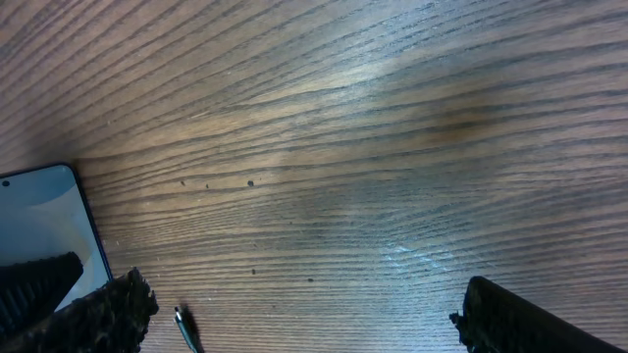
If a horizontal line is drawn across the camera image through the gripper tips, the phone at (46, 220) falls above it.
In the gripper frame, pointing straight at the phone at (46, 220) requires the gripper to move down.
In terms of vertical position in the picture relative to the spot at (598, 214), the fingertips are further down.
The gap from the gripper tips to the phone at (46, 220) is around 20.3 cm.
